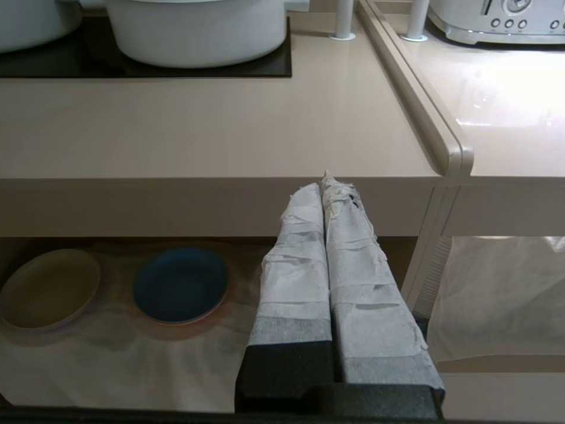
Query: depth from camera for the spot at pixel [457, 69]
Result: 0.615 m
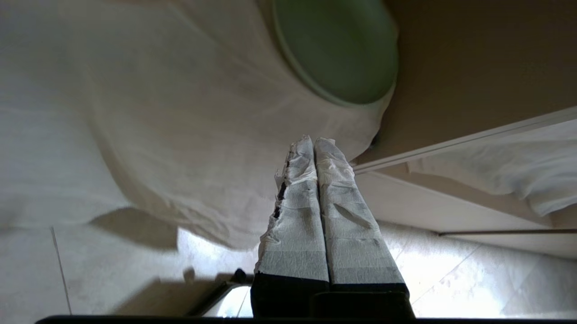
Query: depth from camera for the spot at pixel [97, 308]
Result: 0.557 m
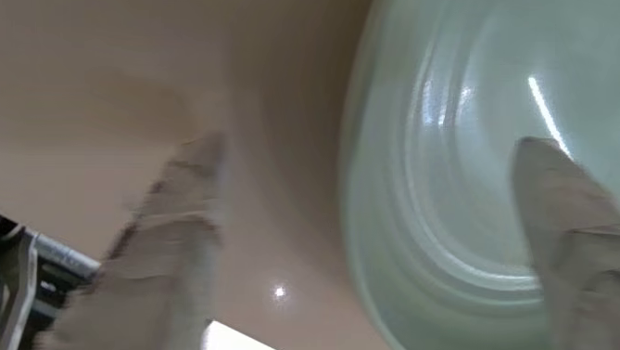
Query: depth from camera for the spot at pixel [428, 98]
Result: 0.141 m
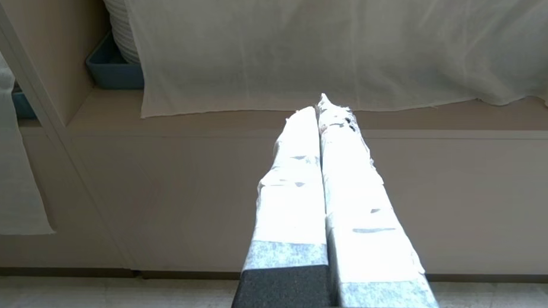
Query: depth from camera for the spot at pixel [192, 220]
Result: 0.595 m
